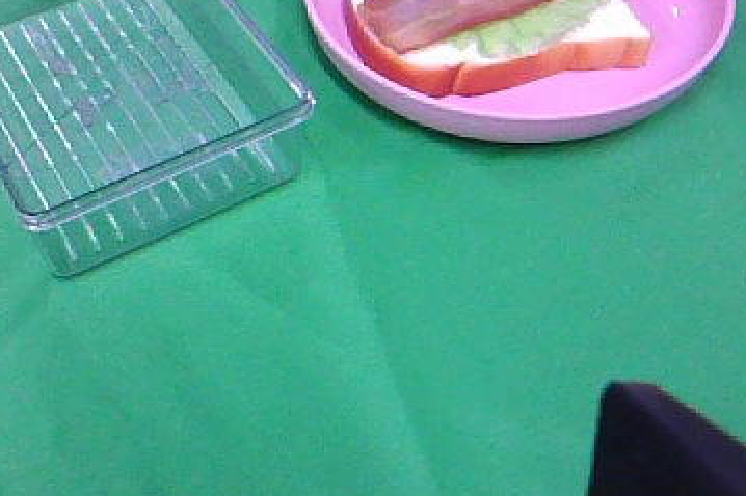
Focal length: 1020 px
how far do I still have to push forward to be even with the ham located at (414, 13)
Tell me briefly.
Approx. 393 mm.
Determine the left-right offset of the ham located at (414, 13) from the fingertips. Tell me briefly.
Something like 76 mm to the right.
